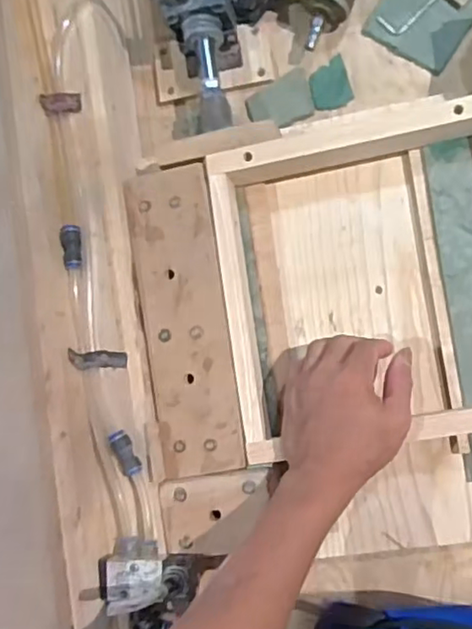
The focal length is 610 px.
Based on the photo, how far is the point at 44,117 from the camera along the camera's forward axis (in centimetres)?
59.2

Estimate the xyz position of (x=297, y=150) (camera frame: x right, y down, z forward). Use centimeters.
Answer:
(5.8, -14.9, 57.0)

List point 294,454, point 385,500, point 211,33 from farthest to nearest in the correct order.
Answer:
point 211,33, point 385,500, point 294,454

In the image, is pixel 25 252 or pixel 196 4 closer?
pixel 25 252

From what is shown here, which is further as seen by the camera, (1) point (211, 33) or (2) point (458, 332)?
(1) point (211, 33)

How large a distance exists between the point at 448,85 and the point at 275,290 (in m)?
0.267

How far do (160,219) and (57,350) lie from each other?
15.3 centimetres

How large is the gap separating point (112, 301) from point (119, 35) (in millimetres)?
305

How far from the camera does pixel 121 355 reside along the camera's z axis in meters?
0.563

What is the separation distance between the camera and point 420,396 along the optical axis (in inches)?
22.22

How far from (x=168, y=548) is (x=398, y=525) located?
21.4 centimetres

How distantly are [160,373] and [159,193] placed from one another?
0.169m

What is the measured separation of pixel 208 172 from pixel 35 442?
28.3 cm

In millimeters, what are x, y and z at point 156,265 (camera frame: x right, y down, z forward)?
(-72, -44, 580)

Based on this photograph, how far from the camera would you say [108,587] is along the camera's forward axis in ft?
1.697

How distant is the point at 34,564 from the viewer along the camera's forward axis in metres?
0.482

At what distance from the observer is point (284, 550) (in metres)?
0.430

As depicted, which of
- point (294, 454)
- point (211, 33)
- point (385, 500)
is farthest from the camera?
point (211, 33)

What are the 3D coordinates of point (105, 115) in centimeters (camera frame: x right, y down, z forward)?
(-11.9, -18.4, 59.9)

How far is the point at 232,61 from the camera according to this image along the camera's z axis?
64.9 cm

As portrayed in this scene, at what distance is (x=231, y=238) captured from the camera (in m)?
0.576

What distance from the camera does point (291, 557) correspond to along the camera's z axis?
429 millimetres
